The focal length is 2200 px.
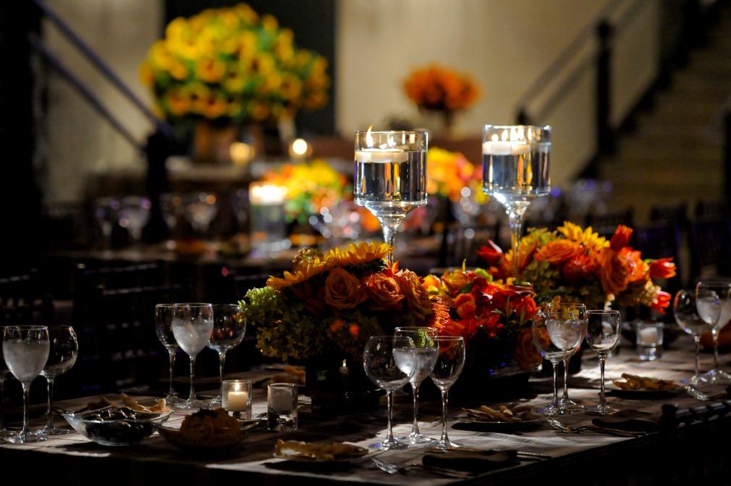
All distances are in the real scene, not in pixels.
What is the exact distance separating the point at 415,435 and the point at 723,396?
1.12 metres

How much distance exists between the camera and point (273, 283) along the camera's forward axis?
4474 millimetres

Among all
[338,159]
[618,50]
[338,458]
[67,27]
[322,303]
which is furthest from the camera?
[618,50]

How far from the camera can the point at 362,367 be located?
14.9 ft

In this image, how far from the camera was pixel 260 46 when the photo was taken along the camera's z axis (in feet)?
43.4

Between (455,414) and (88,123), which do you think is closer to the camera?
(455,414)

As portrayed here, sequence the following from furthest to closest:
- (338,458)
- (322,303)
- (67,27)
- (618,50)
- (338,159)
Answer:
(618,50) > (338,159) > (67,27) > (322,303) > (338,458)

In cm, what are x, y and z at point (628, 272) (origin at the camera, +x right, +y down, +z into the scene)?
(64, 7, 534)

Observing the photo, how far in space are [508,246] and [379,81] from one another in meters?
13.8

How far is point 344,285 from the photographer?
438cm

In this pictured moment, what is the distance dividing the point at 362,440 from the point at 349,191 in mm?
7685

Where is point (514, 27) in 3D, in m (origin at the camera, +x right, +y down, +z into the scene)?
(1.57, -2.28, 23.18)

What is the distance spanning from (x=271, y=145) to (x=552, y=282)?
13.3 meters

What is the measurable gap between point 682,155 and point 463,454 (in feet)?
56.2

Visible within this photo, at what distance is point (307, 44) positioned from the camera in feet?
77.8

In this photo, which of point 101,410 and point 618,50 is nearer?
point 101,410

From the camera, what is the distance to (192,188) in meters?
14.5

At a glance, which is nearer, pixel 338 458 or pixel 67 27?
pixel 338 458

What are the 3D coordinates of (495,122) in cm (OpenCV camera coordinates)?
(137, -126, 2306)

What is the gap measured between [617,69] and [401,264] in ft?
44.0

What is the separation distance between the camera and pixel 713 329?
17.7 ft

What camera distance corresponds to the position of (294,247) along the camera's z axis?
10865 mm

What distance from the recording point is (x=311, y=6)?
23.7 m
